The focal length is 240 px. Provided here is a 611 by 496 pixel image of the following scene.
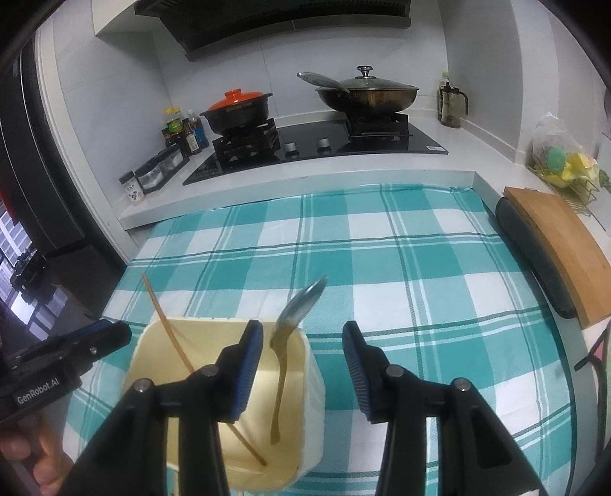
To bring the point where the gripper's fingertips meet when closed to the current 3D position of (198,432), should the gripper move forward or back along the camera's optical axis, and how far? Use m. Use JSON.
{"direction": "back", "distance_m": 0.082}

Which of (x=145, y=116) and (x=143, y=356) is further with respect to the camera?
(x=145, y=116)

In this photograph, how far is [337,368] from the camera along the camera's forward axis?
0.819 ft

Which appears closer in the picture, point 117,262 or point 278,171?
point 278,171

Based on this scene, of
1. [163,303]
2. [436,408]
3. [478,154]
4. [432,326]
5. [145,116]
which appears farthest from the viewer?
[145,116]

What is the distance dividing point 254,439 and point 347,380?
0.411 ft

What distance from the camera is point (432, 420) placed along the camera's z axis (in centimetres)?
18.2

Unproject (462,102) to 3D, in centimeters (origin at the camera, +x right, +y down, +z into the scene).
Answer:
(60.4, -60.7, 56.1)

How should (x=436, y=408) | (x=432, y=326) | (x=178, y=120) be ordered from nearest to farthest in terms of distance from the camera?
(x=436, y=408)
(x=432, y=326)
(x=178, y=120)

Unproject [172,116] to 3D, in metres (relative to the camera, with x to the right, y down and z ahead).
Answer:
(-0.558, -0.638, 0.749)

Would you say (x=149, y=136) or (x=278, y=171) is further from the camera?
(x=149, y=136)

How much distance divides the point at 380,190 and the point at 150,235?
0.60m

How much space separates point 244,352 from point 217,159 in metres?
0.75

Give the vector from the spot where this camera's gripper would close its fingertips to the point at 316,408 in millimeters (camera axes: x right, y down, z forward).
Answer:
(11, 82, 37)

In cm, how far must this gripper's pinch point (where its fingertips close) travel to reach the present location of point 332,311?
18.2

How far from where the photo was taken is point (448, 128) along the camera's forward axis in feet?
2.10

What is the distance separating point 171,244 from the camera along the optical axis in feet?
1.61

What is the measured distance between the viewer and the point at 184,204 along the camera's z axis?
540 millimetres

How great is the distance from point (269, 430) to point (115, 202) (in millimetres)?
768

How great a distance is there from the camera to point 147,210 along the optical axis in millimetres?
556

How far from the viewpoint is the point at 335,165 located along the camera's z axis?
1.612 ft

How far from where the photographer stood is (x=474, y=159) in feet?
1.45

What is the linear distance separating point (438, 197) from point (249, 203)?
16.88 inches

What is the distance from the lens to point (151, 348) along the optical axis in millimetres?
176

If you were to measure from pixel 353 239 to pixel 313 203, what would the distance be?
138mm

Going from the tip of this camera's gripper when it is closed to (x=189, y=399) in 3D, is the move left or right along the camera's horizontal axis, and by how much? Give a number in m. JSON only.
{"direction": "left", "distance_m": 0.038}

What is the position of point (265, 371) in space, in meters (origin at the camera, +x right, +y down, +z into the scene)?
(-0.043, 0.129, 0.258)
